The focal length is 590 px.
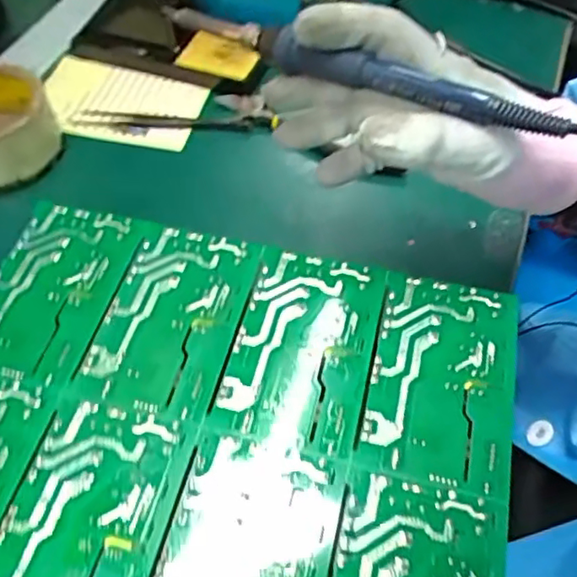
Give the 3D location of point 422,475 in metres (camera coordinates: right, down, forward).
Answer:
(0.059, 0.083, 0.262)

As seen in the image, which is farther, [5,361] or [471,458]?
[5,361]

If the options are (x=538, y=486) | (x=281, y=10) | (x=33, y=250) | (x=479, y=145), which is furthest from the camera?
(x=281, y=10)

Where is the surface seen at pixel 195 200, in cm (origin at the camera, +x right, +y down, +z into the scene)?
(-6.6, -6.3, 42.3)

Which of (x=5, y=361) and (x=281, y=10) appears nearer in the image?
(x=5, y=361)

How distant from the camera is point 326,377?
11.38 inches

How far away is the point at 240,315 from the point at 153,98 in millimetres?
265

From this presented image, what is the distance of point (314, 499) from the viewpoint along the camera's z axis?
0.843 ft

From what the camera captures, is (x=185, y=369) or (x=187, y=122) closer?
(x=185, y=369)

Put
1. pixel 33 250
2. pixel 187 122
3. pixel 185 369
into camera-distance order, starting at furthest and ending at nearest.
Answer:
pixel 187 122 > pixel 33 250 > pixel 185 369

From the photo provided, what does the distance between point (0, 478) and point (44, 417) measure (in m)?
0.031

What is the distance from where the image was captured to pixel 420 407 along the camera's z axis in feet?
0.918

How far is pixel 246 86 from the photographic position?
1.498 ft

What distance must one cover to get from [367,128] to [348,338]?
0.346ft

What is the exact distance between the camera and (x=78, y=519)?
0.831ft

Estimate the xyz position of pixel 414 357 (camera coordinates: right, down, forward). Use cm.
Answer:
(6.3, 3.4, 29.5)

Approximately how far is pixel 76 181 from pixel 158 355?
0.190 metres

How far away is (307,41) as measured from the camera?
0.894 ft

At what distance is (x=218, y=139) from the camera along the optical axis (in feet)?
1.452

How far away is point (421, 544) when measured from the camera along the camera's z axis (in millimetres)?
246

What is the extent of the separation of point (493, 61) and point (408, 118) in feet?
0.941

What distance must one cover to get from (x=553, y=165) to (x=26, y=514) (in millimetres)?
281

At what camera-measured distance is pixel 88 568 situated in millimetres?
243
